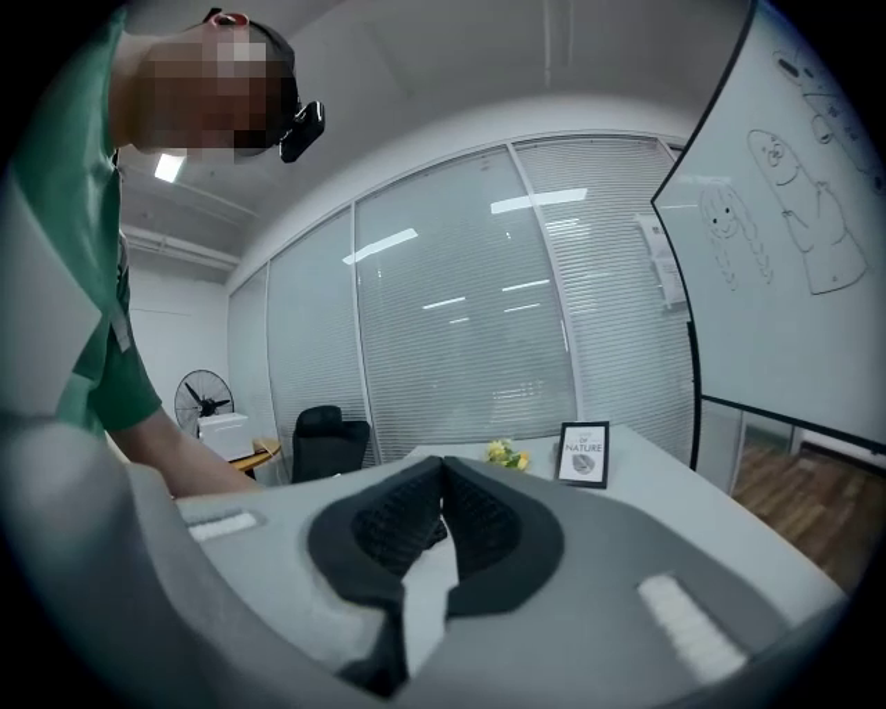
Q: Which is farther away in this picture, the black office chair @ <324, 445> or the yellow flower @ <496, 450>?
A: the black office chair
